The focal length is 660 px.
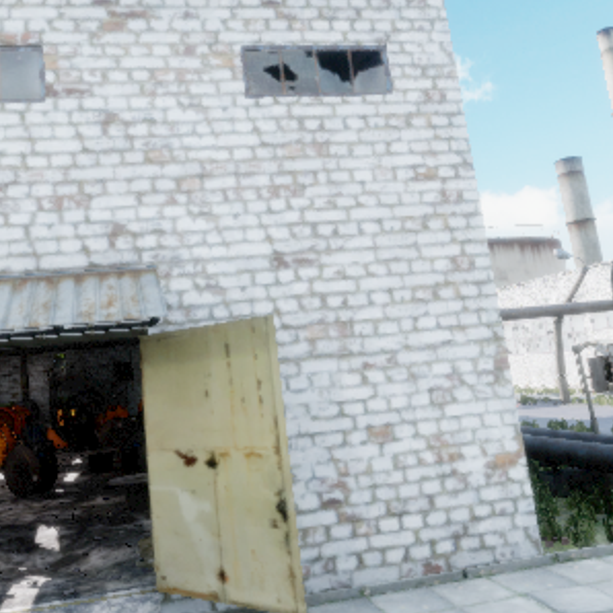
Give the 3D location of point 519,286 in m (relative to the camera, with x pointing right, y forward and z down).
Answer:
(15.61, 51.77, -1.82)

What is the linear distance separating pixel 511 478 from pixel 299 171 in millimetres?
6465

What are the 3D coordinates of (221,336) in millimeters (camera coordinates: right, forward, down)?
(-1291, 9633, 392)

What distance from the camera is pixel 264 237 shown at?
11438 mm

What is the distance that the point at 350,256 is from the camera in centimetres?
1186

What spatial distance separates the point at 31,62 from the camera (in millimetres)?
15004

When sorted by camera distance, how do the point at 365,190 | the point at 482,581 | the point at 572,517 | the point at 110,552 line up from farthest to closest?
1. the point at 572,517
2. the point at 110,552
3. the point at 365,190
4. the point at 482,581

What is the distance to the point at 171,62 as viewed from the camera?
11.3m

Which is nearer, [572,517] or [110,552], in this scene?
[110,552]

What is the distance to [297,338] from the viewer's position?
11.4 m

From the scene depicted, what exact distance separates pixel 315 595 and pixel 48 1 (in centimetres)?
1081

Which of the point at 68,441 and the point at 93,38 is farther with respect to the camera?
the point at 68,441

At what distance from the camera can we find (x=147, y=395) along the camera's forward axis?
34.3 ft

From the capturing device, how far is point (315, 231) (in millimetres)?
11724

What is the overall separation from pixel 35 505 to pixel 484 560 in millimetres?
12544

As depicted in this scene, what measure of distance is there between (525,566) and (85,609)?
22.8 ft

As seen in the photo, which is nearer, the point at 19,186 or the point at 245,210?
the point at 19,186

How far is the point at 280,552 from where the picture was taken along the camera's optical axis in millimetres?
9038

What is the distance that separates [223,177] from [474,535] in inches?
292

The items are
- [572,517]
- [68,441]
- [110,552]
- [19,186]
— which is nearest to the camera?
[19,186]

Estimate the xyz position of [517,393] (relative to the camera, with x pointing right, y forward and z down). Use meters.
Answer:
(14.72, 50.25, 5.89)

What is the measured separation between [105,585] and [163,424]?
2.95 meters

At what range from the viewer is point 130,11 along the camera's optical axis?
36.7ft
